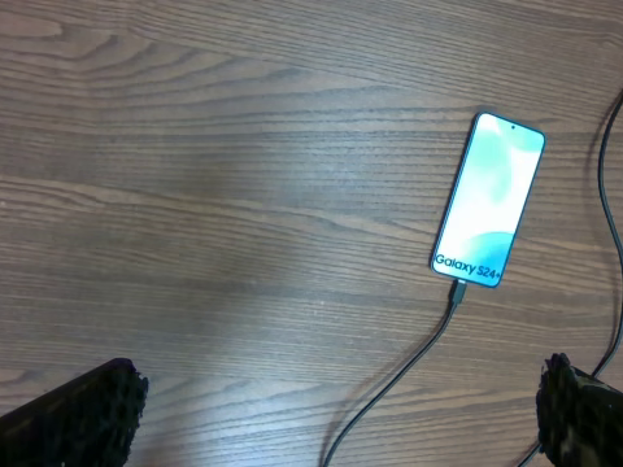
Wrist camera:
[request] How far off is the spot at pixel x=378, y=197 from whoever took this picture? Reply in plain English.
[reply] The spot at pixel x=378, y=197 sits about 38.7 cm away.
[request] Which of the spot at pixel x=99, y=94 or the spot at pixel x=453, y=365 is the shorter distance from the camera? Reply in plain English.
[reply] The spot at pixel x=99, y=94 is closer.
[request] What is the distance between the camera and the spot at pixel x=421, y=129? Reply in plain English.
[reply] About 38.3 cm from the camera.
[request] How far is the spot at pixel x=243, y=197 away from the spot at pixel x=395, y=238? Reply in plain English.
[reply] Looks like 14.4 cm.
